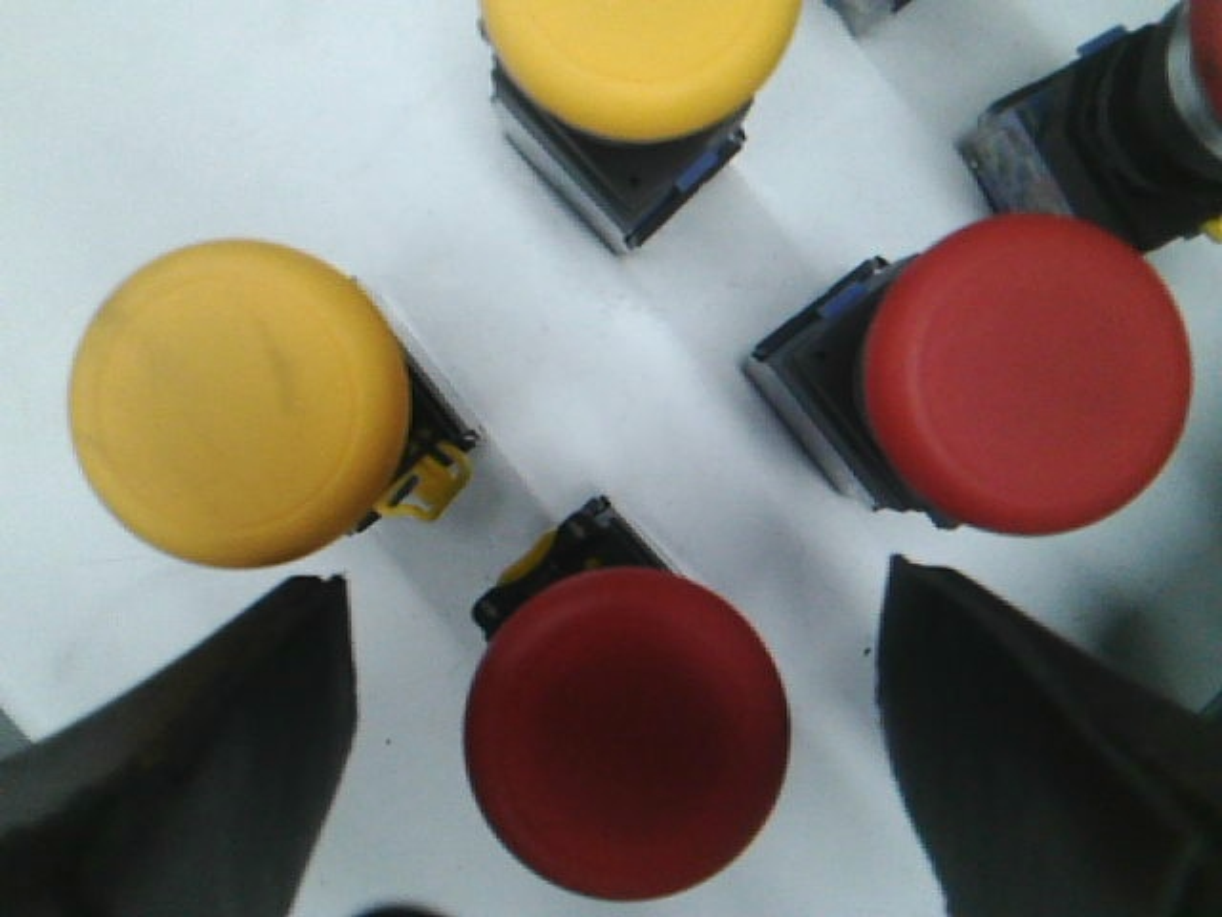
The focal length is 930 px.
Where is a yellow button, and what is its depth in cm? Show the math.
Pixel: (243, 400)
Edges: (71, 404), (409, 404)
Size in pixels = 409 − 71 = 338 px
Real size ≈ 3.8 cm
Distance = focal length × real size / size in pixels = 930 × 3.8 / 338 = 10.5 cm
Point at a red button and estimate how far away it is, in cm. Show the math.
Pixel: (631, 715)
Edges: (466, 733), (787, 733)
Size in pixels = 787 − 466 = 321 px
Real size ≈ 3.8 cm
Distance = focal length × real size / size in pixels = 930 × 3.8 / 321 = 11.0 cm
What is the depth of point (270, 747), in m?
0.092
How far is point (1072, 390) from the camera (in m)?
0.109
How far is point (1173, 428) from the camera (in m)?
0.110
